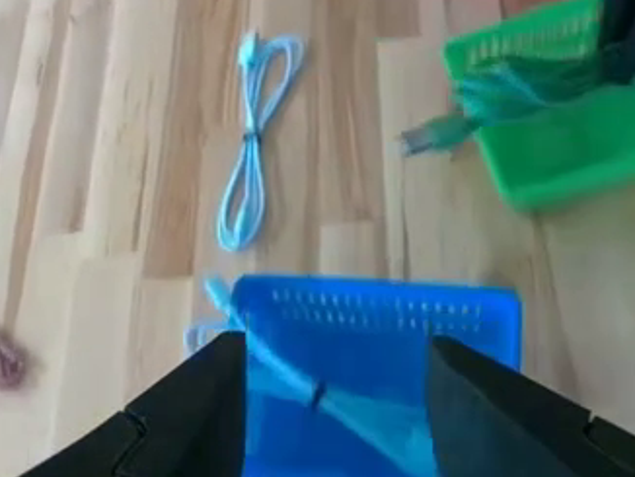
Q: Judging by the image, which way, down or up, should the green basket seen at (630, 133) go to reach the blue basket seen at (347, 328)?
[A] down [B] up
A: [A]
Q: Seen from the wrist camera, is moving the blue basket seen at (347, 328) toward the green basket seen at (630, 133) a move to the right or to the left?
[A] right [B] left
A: [A]
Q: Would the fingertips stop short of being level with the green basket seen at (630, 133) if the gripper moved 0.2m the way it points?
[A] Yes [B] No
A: [A]
